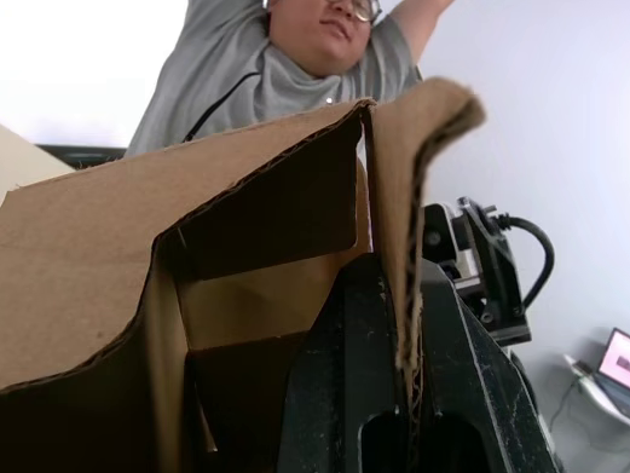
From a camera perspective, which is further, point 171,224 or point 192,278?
point 192,278

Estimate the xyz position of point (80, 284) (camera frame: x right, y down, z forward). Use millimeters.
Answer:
(-33, 7, 70)

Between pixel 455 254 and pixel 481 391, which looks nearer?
pixel 481 391

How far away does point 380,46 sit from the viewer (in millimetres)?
875

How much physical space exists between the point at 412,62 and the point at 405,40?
4.2 centimetres

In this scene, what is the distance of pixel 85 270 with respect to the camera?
0.072 metres

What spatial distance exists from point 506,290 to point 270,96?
71.5 cm

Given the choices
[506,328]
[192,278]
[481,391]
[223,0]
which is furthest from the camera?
[223,0]

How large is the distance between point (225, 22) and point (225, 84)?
112 mm

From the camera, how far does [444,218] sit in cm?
26.6

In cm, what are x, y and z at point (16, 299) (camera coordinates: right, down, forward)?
(-4.3, 0.9, 7.1)

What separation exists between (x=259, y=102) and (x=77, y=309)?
842mm

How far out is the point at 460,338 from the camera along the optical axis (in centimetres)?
6.7

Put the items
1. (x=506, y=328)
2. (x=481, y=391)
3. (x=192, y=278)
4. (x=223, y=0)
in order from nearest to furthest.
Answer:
(x=481, y=391), (x=192, y=278), (x=506, y=328), (x=223, y=0)

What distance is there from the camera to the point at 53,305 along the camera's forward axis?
2.68 inches

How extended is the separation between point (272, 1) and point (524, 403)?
920 millimetres

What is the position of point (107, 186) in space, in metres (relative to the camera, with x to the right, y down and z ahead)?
(-0.038, -0.009, 0.088)

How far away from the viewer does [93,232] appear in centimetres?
7.9

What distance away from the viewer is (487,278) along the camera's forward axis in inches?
9.52

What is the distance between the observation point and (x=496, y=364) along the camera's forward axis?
65mm

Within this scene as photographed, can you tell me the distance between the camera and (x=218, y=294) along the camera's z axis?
13.0 centimetres

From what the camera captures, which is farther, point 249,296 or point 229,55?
point 229,55

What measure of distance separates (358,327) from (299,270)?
0.065 m
